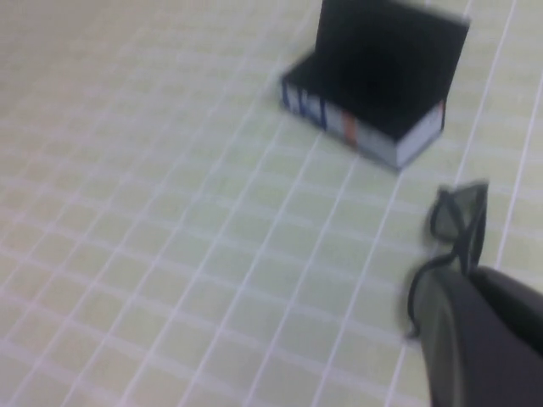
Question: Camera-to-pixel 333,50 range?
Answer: 54.8 cm

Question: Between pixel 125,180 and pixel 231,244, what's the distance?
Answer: 18.0 cm

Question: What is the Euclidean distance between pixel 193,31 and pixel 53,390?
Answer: 53.4 cm

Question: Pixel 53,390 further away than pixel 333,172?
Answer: no

